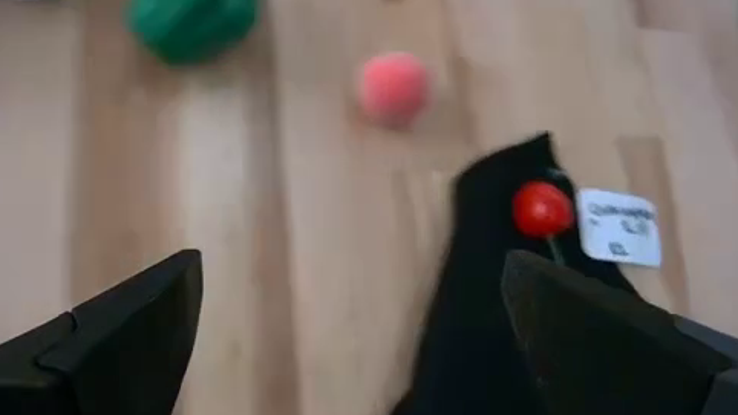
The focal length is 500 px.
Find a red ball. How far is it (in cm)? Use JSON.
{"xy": [541, 202], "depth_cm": 22.0}
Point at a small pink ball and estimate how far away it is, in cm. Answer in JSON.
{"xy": [395, 72], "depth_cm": 21.8}
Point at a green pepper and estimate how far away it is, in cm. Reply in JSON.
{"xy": [195, 0], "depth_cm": 19.3}
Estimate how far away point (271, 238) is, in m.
0.208
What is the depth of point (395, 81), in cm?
21.8
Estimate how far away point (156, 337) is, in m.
0.081
